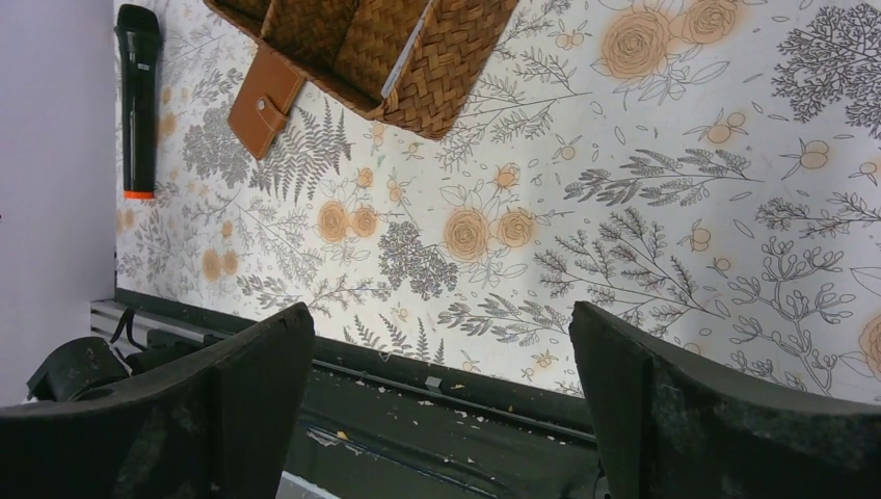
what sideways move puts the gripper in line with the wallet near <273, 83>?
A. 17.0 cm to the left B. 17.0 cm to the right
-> A.
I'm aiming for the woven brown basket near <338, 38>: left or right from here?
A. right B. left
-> B.
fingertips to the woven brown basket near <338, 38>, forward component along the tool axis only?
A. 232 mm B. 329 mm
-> B.
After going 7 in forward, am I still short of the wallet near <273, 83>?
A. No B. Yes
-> B.
